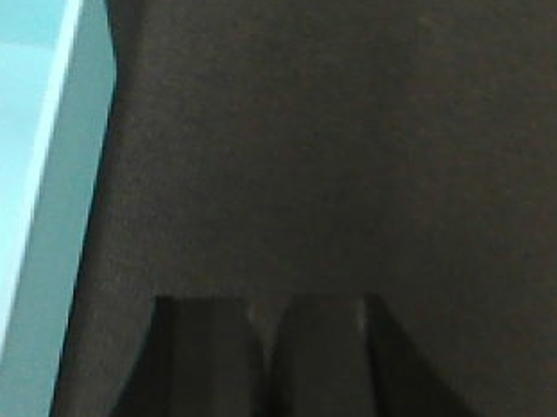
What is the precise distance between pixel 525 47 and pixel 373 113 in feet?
0.220

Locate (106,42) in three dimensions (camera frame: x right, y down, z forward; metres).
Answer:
(-0.060, -0.058, 0.306)

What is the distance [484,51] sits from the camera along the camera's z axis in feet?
1.143

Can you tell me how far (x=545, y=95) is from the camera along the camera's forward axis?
34.4 centimetres

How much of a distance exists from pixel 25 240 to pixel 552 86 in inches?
8.48

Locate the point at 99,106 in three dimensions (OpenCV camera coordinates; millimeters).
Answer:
(-64, -36, 314)

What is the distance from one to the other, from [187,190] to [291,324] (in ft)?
0.766

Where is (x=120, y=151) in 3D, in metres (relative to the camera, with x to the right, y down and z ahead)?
(-0.061, -0.022, 0.338)

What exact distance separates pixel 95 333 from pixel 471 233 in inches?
5.56

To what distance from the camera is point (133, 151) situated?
1.111 ft

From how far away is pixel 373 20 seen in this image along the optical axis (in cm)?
35.2

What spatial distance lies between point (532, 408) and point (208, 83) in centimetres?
16.7

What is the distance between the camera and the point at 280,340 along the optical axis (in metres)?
0.103

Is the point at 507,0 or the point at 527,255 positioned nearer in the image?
the point at 527,255

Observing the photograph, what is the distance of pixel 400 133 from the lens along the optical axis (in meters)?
0.340

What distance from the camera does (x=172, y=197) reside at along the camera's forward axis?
334mm

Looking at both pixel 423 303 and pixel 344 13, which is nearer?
pixel 423 303

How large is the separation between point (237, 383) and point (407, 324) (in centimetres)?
23.4

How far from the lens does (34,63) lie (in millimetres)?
340

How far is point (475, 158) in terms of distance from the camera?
1.108 ft
